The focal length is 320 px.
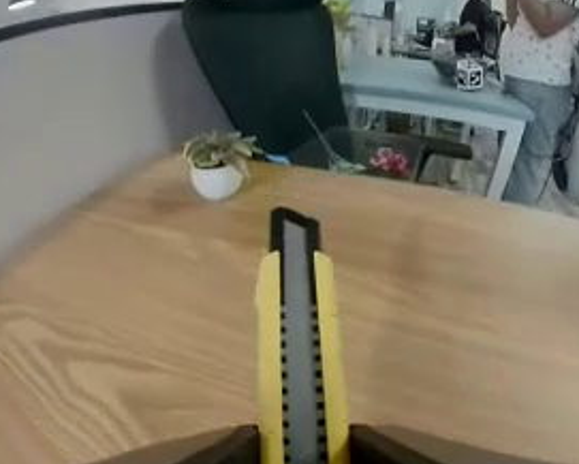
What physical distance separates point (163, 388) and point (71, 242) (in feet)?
0.841

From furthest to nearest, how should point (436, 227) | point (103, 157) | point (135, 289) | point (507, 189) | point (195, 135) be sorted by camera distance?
1. point (507, 189)
2. point (195, 135)
3. point (103, 157)
4. point (436, 227)
5. point (135, 289)

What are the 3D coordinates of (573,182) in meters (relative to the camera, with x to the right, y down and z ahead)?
(1.135, -0.235, 1.039)

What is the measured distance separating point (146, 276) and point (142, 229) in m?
0.089

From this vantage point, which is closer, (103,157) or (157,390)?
(157,390)

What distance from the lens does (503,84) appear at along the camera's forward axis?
1.019 metres

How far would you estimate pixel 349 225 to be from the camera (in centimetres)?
34.1

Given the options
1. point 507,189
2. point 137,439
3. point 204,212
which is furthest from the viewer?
point 507,189

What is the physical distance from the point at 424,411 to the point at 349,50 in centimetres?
143.4

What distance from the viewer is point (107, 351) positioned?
0.739 ft

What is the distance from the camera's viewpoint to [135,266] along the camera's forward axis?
0.308m

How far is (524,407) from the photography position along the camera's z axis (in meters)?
0.162

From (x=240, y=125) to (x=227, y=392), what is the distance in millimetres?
518

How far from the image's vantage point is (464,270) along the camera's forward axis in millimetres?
273

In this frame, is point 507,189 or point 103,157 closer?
point 103,157

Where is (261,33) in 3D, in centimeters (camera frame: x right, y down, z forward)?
(-6.1, -42.0, 63.9)

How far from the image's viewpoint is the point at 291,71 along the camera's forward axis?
2.368 ft

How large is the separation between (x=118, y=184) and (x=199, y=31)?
29.4 centimetres

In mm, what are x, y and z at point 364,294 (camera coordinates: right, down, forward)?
(62, 51, 258)

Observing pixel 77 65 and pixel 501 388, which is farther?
pixel 77 65

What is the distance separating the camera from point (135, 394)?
0.638ft

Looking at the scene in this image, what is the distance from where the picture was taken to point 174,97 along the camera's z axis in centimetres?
60.5

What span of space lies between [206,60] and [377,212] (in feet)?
1.332
